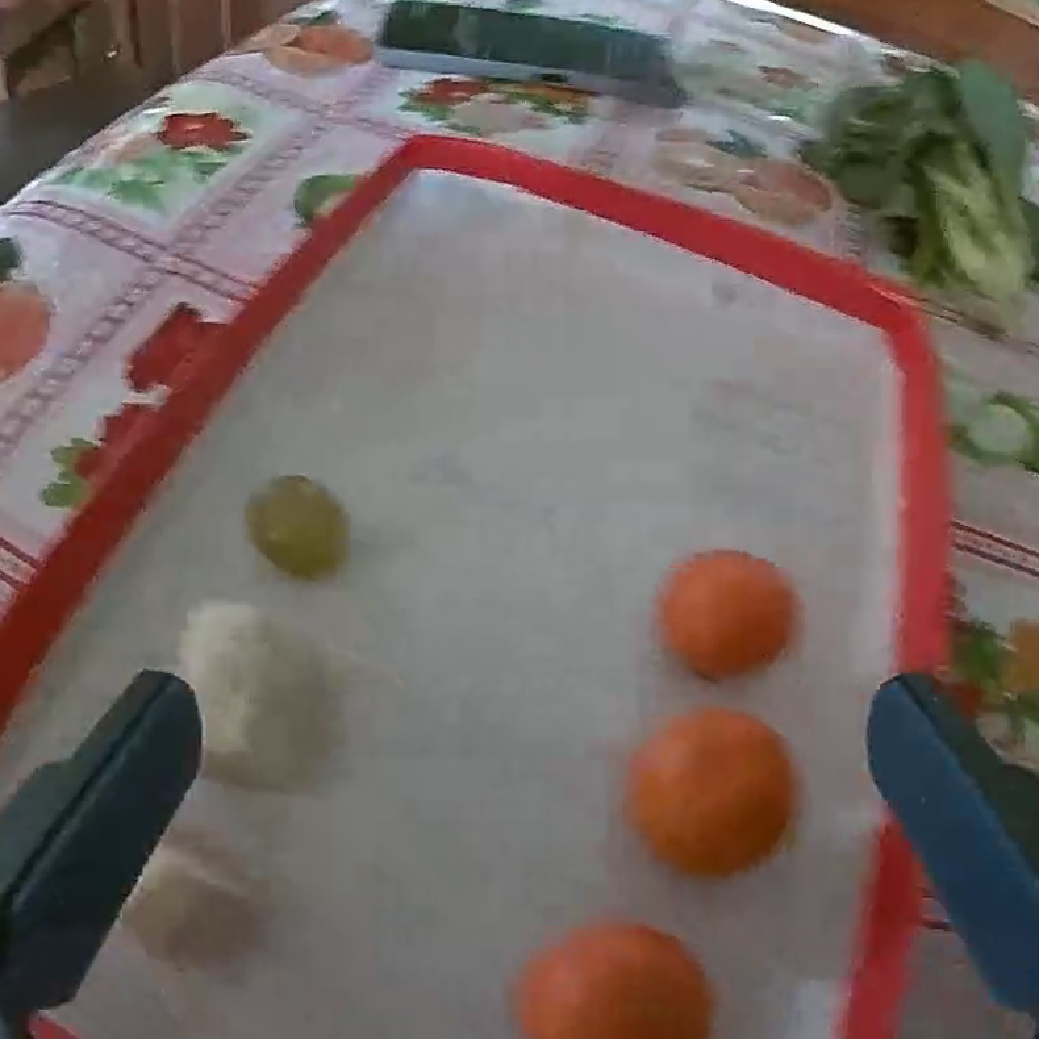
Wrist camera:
**Is the green fruit more than 6 cm wide, edge to edge?**
No

**Give the depth of the green fruit relative to the camera. Use centimeters.**
18.8 cm

**Along the viewing direction, how far away is the red tray? Use centimeters.**
22.1 cm

